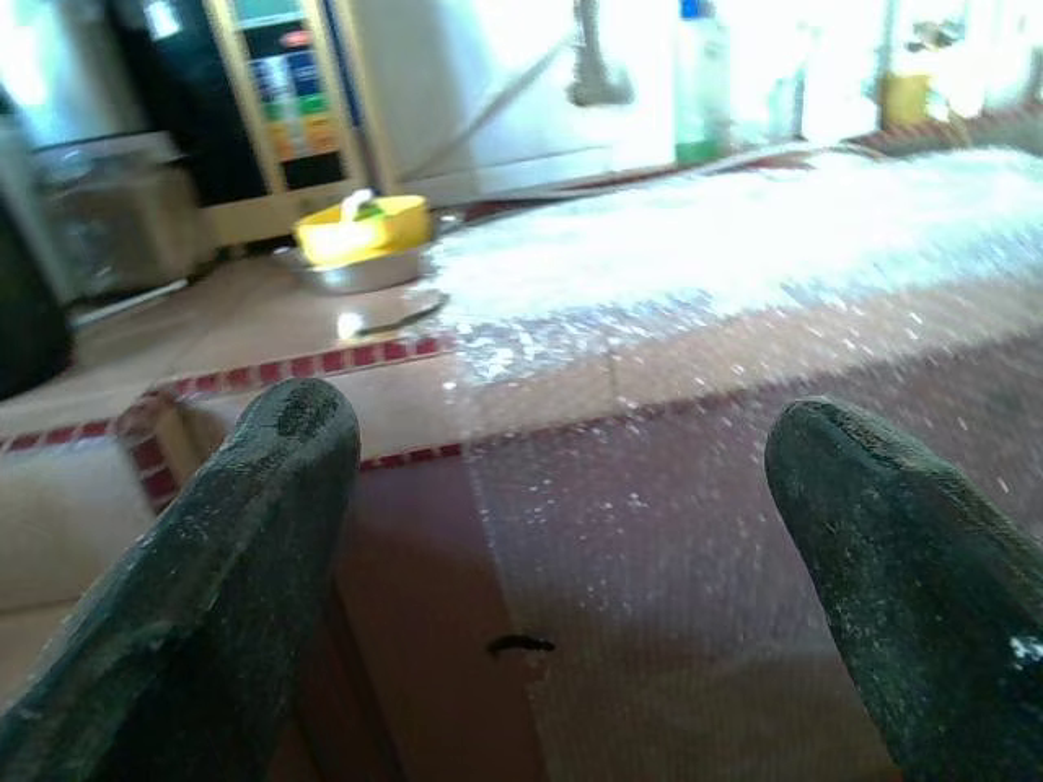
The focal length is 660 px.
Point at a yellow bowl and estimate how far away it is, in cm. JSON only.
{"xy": [331, 243], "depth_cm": 52.0}
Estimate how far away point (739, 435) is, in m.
0.45
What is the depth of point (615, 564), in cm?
51.8
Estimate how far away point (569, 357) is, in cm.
40.3
